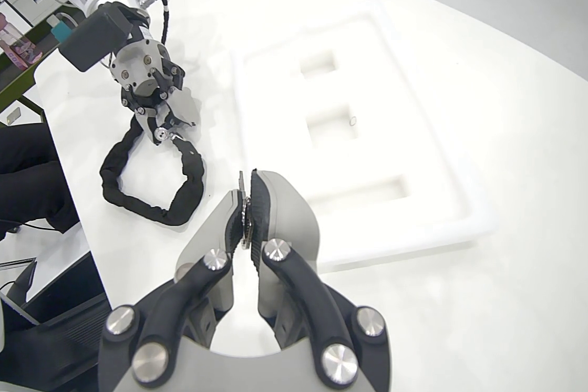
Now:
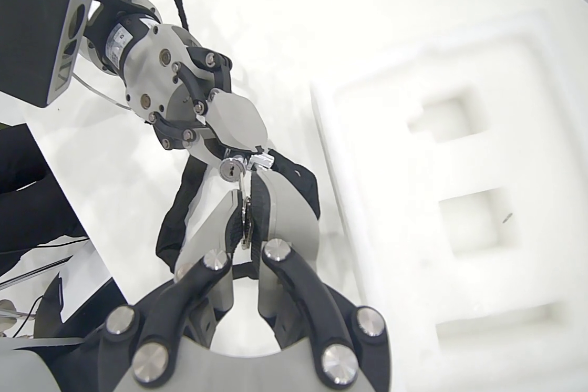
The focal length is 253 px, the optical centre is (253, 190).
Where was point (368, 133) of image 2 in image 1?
[263, 79]
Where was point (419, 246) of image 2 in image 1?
[292, 145]
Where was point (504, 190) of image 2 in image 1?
[352, 105]
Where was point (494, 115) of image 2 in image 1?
[346, 63]
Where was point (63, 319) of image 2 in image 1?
[27, 299]
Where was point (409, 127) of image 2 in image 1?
[291, 75]
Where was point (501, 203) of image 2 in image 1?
[350, 114]
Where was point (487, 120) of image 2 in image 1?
[342, 66]
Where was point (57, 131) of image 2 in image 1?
[62, 107]
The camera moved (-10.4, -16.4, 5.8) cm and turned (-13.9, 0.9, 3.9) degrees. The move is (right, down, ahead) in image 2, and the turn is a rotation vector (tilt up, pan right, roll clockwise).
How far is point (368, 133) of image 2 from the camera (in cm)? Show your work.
Match in image 1: (263, 79)
Lens distortion: small
Without the rotation = (263, 79) rotated by (13.9, -0.9, -3.9) degrees = (249, -5)
Disparity in y = -5 - 133 = -138 px
Pixels from centre = -5 - 190 = -195 px
Depth = (focal length × move down - pixels from centre × move ahead) / disparity = (253 × (-16.4) - (-195) × 5.8) / (-138) = (-4149.2 - (-1131)) / (-138) = -3018.2 / (-138) = 21.9 cm
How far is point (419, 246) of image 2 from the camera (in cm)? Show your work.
Match in image 1: (292, 145)
Lens distortion: too large to triangulate
Depth ≈ 20.1 cm
